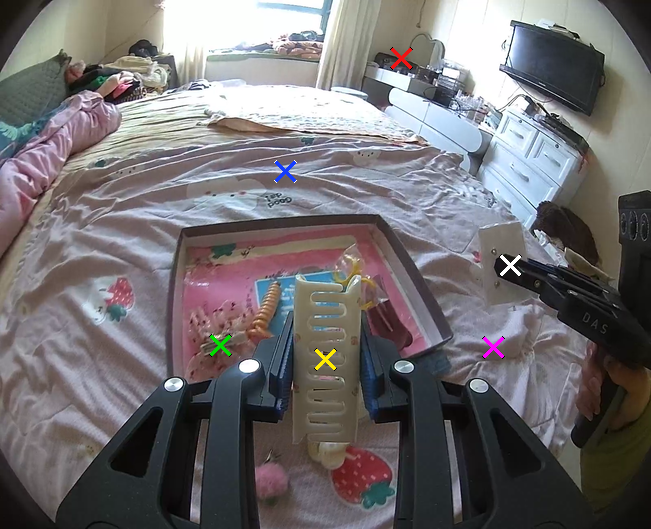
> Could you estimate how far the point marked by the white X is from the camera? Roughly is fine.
around 15 centimeters
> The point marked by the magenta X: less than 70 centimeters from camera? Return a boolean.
true
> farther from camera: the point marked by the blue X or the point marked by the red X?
the point marked by the red X
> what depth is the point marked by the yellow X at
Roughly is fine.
around 9 centimeters
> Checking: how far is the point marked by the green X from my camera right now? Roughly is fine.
around 21 centimeters
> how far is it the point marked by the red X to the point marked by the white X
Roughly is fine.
around 309 centimeters
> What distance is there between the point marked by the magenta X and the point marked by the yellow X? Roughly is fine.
around 30 centimeters
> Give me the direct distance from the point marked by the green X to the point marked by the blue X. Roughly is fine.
around 39 centimeters
